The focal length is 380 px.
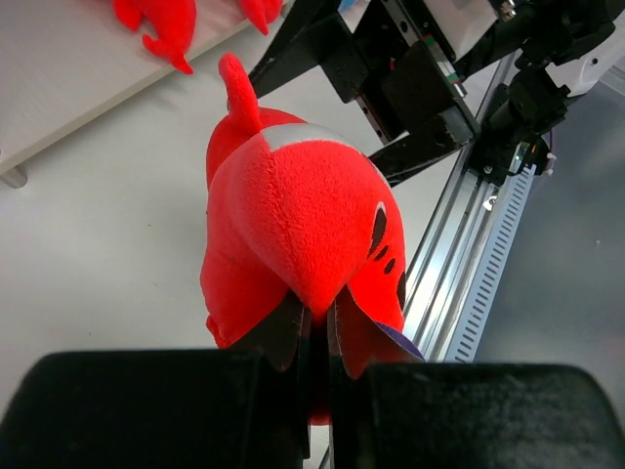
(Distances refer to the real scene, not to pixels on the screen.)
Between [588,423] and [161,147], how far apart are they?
0.547 metres

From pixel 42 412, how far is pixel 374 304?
5.02 inches

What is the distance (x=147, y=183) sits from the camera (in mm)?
490

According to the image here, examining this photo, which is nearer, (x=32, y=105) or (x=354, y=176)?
(x=354, y=176)

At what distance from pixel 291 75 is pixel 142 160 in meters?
0.310

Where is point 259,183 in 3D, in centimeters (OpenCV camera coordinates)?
(-1.8, -1.6, 11.7)

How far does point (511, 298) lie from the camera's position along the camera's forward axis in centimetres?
55.9

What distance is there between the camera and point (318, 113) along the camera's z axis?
577 mm

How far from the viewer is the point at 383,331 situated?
0.088m

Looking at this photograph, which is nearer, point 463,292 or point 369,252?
point 369,252

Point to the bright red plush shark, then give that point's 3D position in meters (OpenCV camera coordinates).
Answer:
(304,209), at (-0.004, -0.008, 0.114)

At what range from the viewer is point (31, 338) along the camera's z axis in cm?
41.2

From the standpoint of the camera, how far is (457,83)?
20.7 centimetres

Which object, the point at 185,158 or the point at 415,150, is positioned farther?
the point at 185,158

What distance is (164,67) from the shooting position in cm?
47.4

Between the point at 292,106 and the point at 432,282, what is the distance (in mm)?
329

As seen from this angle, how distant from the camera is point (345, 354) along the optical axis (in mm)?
74

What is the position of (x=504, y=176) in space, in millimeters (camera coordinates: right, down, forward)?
(298, -94, 605)
